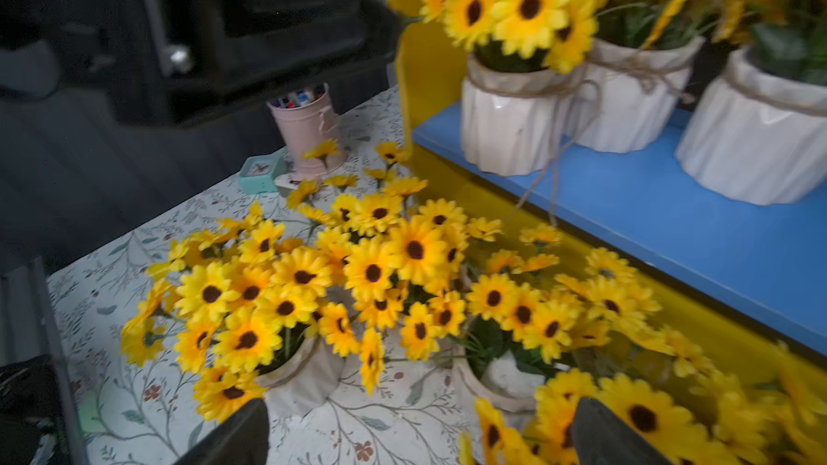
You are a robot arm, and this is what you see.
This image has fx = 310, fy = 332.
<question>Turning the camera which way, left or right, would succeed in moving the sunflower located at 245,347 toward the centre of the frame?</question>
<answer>Left</answer>
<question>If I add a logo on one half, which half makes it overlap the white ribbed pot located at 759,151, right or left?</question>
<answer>Right</answer>
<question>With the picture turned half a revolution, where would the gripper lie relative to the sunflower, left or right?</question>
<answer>Left</answer>
